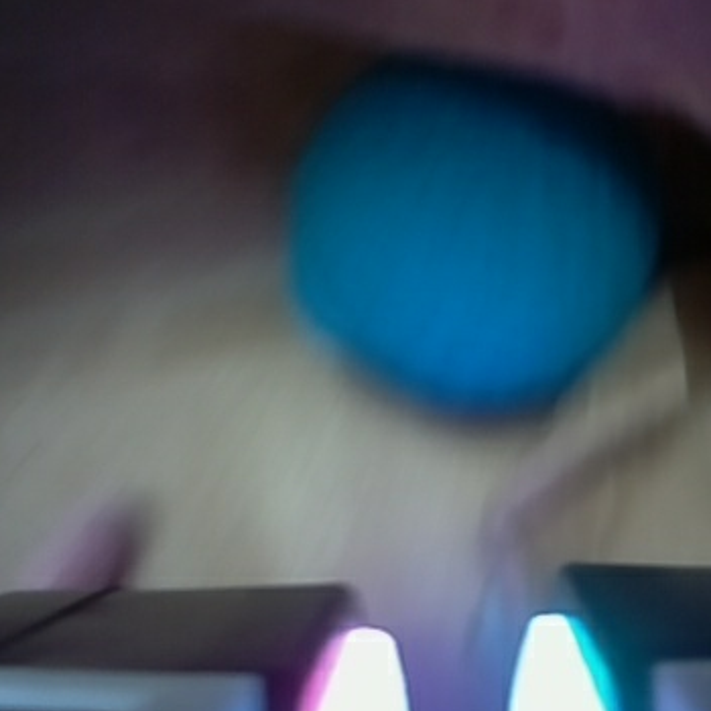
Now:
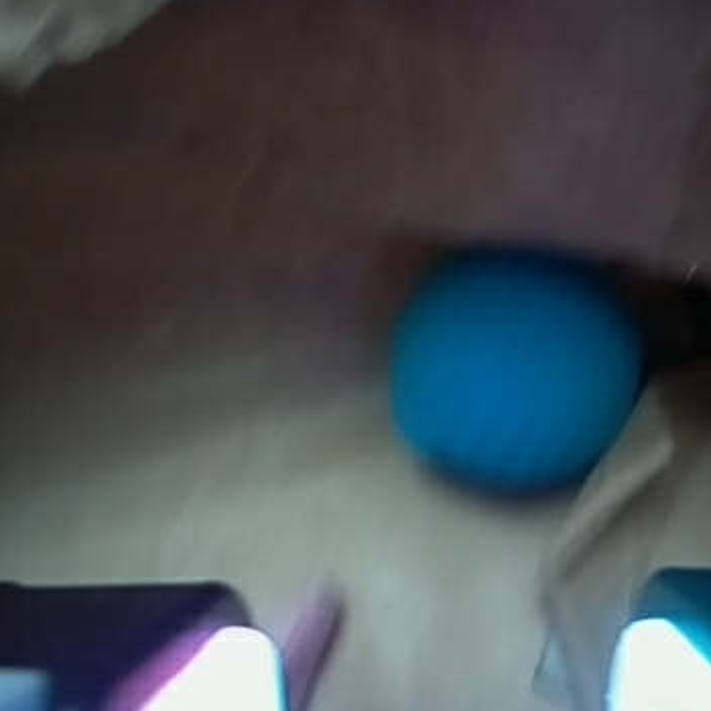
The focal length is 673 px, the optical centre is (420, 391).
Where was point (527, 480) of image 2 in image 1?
[475, 397]
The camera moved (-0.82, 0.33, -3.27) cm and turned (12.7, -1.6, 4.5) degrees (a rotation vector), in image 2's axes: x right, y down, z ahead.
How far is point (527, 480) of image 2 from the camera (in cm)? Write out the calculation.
In image 1: (475, 397)
Lens distortion: small
Without the rotation = (475, 397) rotated by (-12.7, 1.6, -4.5) degrees = (502, 544)
Disparity in y = 544 − 480 = 64 px
Pixels from centre = 544 − 391 = 153 px
Depth = (focal length × move down − pixels from centre × move ahead) ÷ disparity = (673 × 0.33 − 153 × (-3.27)) ÷ 64 = (222.09 − (-500.31)) ÷ 64 = 722.4 ÷ 64 = 11.3 cm
